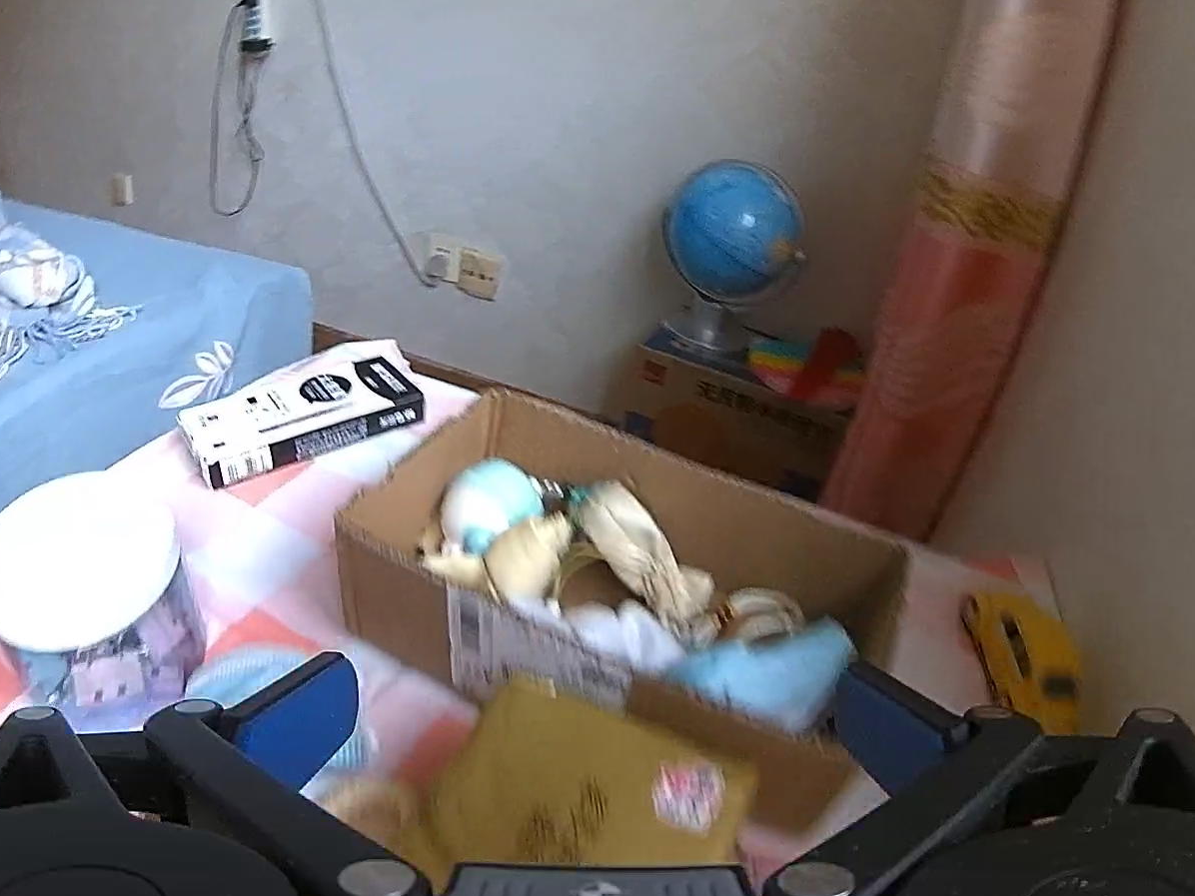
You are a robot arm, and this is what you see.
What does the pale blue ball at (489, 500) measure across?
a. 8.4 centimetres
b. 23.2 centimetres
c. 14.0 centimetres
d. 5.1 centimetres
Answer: d.
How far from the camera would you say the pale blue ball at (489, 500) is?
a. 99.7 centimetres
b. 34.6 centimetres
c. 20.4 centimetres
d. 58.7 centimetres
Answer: b.
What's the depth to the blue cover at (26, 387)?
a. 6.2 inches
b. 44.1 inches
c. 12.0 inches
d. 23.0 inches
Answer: d.
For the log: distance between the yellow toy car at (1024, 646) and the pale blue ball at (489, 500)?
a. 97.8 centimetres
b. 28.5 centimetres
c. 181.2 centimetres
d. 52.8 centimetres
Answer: b.
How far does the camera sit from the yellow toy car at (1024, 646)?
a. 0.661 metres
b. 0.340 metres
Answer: b.
